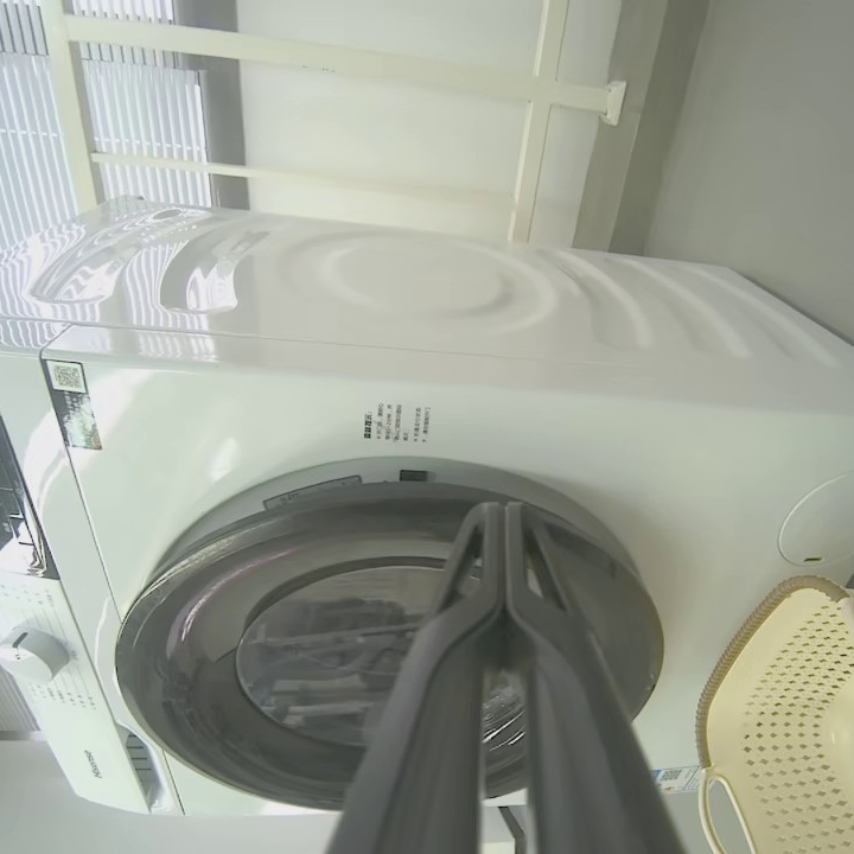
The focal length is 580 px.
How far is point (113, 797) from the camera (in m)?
0.66
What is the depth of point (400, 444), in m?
0.42
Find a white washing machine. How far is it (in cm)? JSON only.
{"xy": [217, 395], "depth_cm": 40.1}
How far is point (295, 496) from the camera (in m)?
0.42
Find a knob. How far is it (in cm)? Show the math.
Location: (32, 656)
Edges: (9, 633), (53, 676)
Size in pixels = √((53 - 9)² + (676 - 633)²) = 62 px
Actual size ≈ 5.6 cm
Distance = focal length · actual size / size in pixels = 580 · 5.6 / 62 = 52.4 cm
